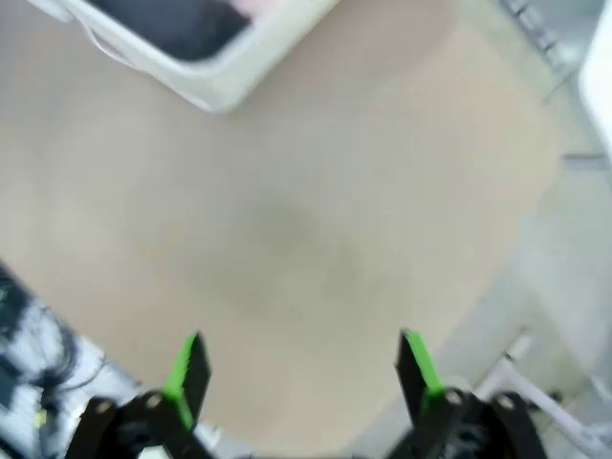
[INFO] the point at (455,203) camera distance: 38.1 centimeters
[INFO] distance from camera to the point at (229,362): 36.7 centimeters
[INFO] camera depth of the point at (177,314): 34.8 centimeters
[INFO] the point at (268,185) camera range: 34.3 centimeters
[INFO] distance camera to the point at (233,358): 36.7 centimeters
